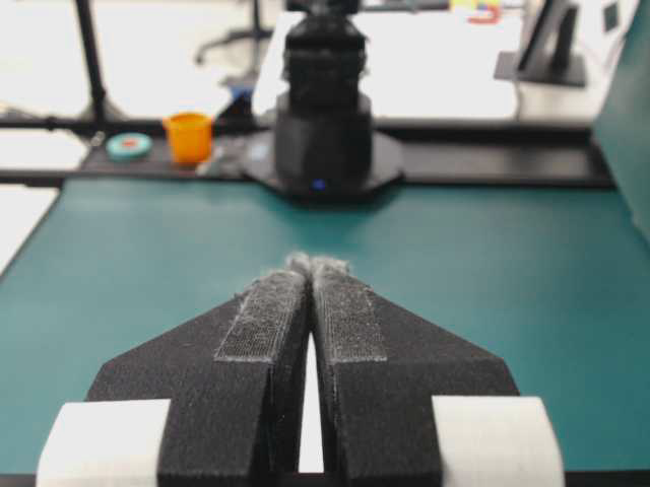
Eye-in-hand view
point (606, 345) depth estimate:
570 mm
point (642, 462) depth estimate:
465 mm
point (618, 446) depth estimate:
477 mm
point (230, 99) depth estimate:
1066 mm
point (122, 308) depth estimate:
599 mm
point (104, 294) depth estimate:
615 mm
